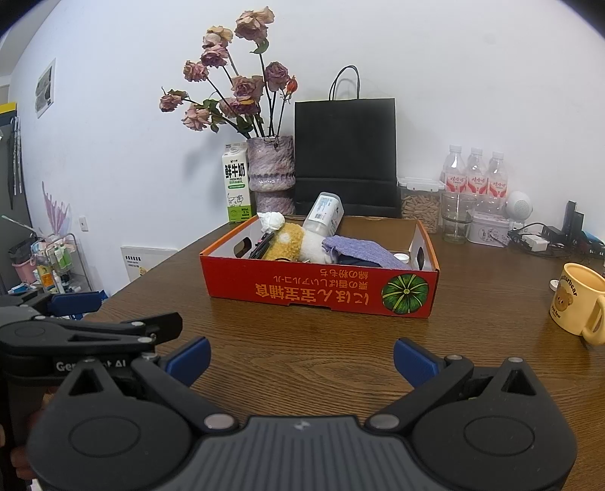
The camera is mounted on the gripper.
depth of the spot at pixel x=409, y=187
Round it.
The spot at pixel x=409, y=187 lies at roughly 60 cm from the camera.
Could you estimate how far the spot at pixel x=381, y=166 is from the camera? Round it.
Along the camera's viewing axis, the spot at pixel x=381, y=166 is 60 cm out.
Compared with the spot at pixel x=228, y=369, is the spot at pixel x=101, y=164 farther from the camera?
Yes
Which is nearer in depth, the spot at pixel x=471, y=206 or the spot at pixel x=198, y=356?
Between the spot at pixel x=471, y=206 and the spot at pixel x=198, y=356, the one closer to the camera is the spot at pixel x=198, y=356.
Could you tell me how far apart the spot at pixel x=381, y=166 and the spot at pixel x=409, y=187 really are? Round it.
The actual distance between the spot at pixel x=381, y=166 and the spot at pixel x=409, y=187 is close to 8 cm.
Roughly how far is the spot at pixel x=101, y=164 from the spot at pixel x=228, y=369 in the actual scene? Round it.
Straight-line distance, the spot at pixel x=101, y=164 to the spot at pixel x=228, y=369: 134 cm.
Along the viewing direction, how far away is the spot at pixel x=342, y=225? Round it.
The spot at pixel x=342, y=225 sits 55 cm from the camera.
